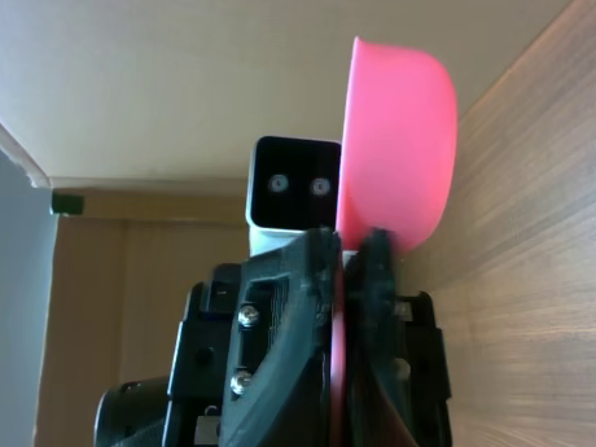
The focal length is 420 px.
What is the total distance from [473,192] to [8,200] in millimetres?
843

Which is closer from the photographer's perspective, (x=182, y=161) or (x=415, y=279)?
(x=182, y=161)

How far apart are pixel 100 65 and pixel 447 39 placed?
452mm

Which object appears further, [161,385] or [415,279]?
[415,279]

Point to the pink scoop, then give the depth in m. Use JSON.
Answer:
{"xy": [402, 132], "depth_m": 0.112}

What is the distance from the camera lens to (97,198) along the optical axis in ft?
3.01

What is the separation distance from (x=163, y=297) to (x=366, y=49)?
850 millimetres

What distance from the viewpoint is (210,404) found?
15.1 centimetres

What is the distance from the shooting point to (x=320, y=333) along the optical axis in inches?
3.57

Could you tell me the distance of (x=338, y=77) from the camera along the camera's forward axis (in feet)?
1.93

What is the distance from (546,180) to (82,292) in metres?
0.86

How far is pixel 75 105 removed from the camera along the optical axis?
25.89 inches

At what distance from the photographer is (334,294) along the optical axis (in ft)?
0.32

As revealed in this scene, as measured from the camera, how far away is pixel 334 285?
0.10m

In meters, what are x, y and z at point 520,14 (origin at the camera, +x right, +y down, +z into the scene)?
(0.271, -0.255, 0.483)

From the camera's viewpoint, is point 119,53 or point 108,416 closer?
point 108,416

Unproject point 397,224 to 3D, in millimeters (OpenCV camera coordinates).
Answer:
(28, 0, 115)

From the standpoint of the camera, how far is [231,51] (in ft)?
1.77
